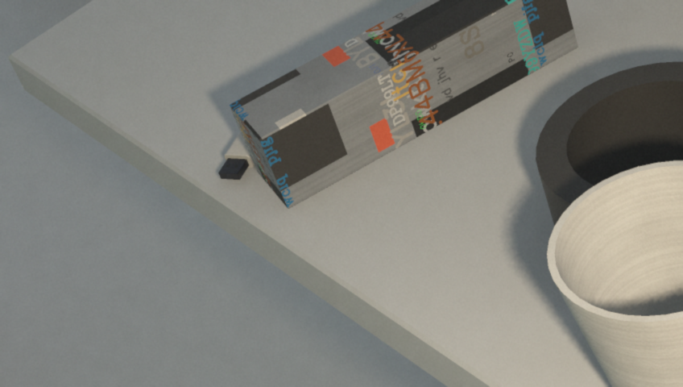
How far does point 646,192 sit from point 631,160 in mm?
123

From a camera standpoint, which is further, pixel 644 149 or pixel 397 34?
pixel 397 34

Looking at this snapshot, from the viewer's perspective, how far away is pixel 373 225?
839mm

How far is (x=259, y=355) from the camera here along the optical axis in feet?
5.953

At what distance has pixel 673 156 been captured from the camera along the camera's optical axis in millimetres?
808

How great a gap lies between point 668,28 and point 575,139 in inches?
5.62

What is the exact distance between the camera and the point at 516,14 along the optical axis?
2.857 feet

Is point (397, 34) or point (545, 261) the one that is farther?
point (397, 34)

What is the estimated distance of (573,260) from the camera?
2.222ft

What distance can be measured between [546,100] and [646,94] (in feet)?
0.310

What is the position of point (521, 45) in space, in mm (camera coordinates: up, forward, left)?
(76, 882, -93)

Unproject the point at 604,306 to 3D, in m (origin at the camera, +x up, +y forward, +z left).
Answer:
(-0.046, 0.697, -0.107)

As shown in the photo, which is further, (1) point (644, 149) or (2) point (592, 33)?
(2) point (592, 33)

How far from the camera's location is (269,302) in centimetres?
187.4

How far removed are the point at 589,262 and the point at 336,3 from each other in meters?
0.359

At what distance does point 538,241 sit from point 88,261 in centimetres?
129.2

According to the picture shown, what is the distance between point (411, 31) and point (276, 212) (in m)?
0.115

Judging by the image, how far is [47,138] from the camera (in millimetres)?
2253

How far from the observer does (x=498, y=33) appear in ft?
2.860

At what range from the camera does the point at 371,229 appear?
2.747 ft

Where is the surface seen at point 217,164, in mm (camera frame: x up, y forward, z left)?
(15, 916, 67)
